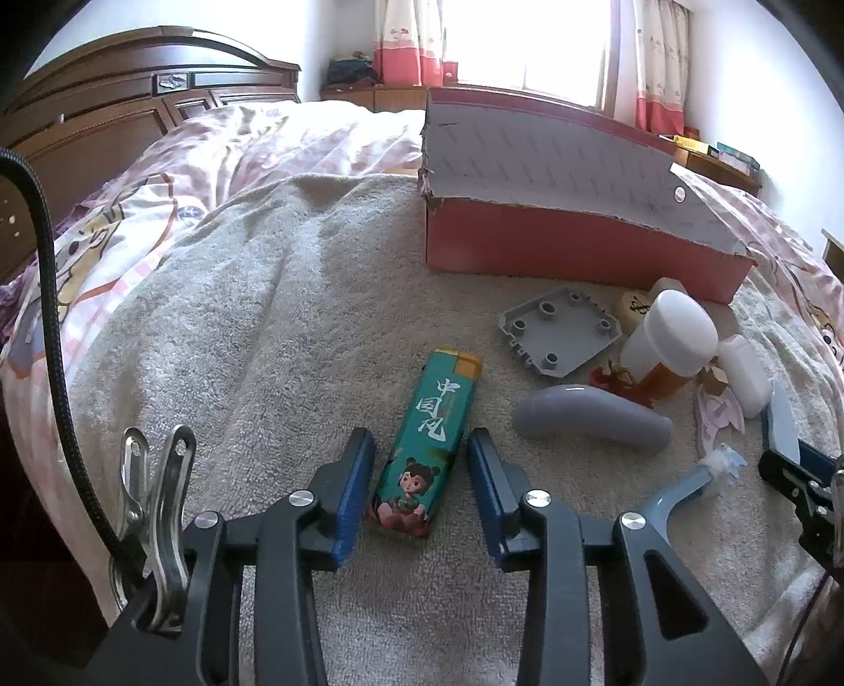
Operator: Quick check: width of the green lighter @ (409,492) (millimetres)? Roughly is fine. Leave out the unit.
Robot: 22
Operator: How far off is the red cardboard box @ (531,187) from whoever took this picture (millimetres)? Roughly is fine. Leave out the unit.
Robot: 278
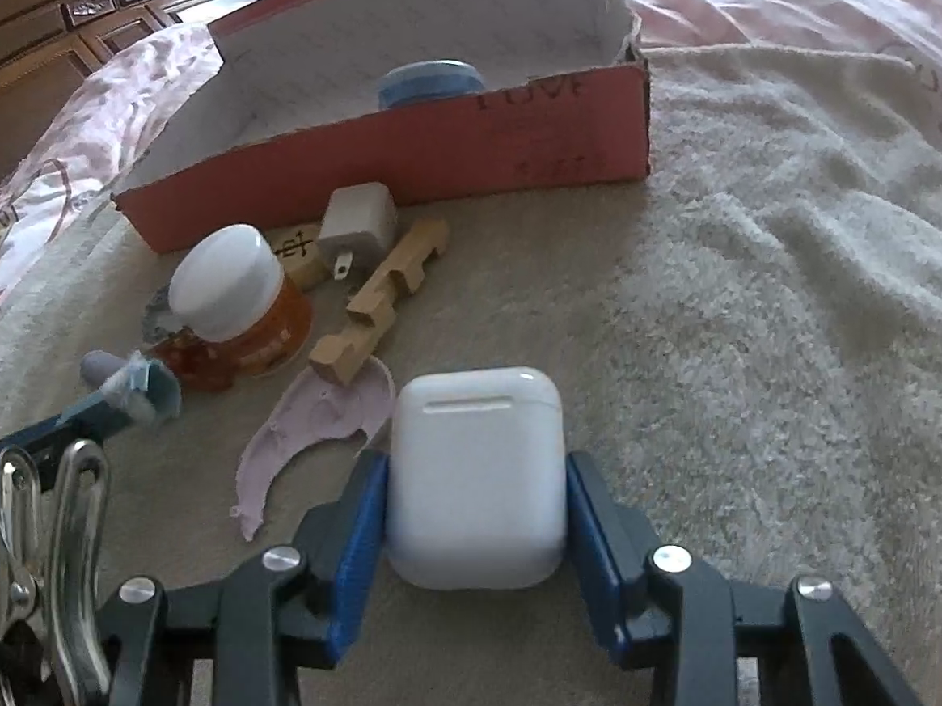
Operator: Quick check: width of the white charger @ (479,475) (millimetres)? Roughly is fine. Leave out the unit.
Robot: 40
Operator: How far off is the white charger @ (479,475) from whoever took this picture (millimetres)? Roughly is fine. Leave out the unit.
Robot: 107
